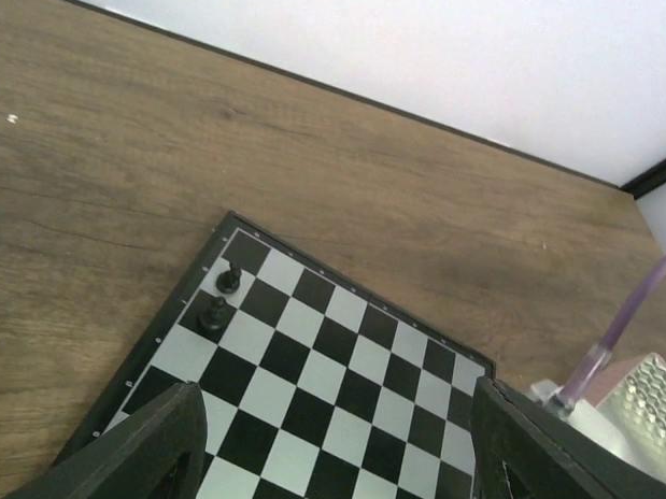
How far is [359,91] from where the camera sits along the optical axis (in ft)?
1.896

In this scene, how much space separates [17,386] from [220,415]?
0.391ft

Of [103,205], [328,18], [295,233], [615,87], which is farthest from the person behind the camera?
[615,87]

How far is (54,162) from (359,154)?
30.0cm

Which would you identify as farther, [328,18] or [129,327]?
[328,18]

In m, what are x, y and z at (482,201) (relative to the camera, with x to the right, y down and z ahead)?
(0.195, -0.062, 0.547)

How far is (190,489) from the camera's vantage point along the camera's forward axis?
0.279 ft

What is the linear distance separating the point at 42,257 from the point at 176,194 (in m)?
0.111

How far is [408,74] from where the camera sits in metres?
0.560

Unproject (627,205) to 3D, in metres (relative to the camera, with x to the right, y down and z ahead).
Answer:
(0.517, -0.076, 0.728)

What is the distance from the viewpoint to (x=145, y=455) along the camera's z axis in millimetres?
67

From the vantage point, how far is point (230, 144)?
1.357 feet

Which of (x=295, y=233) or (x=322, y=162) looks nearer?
(x=295, y=233)

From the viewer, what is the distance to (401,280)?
1.377ft

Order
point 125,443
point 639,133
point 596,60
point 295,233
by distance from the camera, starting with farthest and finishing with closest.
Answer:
point 639,133 > point 596,60 > point 295,233 > point 125,443

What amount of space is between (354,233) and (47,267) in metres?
0.258

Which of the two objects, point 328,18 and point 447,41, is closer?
point 328,18

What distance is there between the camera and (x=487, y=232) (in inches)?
20.45

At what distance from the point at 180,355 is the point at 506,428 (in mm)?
247

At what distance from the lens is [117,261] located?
12.20 inches

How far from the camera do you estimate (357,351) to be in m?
0.339

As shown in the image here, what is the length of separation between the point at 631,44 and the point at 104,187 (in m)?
0.646

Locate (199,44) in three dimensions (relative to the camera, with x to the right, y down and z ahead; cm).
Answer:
(-15.4, -23.7, 48.8)
